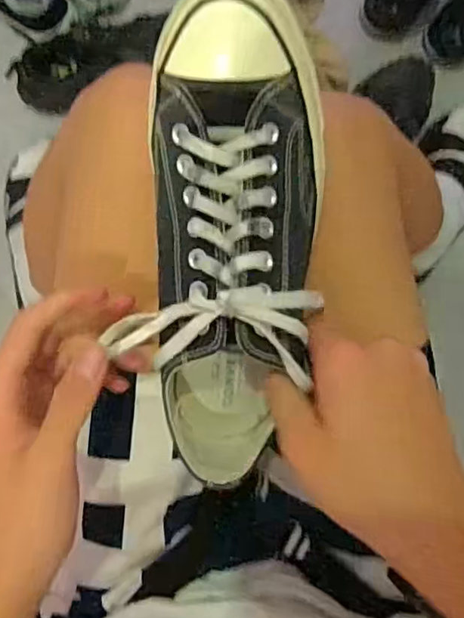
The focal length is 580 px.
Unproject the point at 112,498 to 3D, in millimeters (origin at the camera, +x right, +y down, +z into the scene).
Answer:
(-86, 129, 423)

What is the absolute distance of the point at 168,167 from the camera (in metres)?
0.328

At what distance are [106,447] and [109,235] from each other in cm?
14.7

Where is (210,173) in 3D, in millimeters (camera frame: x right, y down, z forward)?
(-12, -77, 316)

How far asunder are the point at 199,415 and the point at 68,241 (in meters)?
0.154

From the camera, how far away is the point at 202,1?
295 millimetres

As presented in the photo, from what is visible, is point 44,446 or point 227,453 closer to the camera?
point 44,446

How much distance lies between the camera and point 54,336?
34.8 centimetres

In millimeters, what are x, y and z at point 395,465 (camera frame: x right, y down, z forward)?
(80, 75, 313)

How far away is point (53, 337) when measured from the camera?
0.348 metres

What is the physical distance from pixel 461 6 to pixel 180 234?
757 millimetres

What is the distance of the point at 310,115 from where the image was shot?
12.95 inches

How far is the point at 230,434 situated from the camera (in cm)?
40.0

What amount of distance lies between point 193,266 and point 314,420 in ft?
0.344

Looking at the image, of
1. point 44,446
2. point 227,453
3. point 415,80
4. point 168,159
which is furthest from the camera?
point 415,80

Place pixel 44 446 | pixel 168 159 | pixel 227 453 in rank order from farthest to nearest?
pixel 227 453, pixel 168 159, pixel 44 446

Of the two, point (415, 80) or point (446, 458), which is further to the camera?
point (415, 80)

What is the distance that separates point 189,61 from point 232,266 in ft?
0.391

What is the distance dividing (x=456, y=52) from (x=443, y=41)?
26 mm

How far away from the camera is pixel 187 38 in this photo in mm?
304

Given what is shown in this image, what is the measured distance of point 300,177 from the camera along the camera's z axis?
1.105 feet

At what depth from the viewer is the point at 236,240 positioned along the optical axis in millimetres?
317

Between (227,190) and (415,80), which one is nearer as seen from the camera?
(227,190)
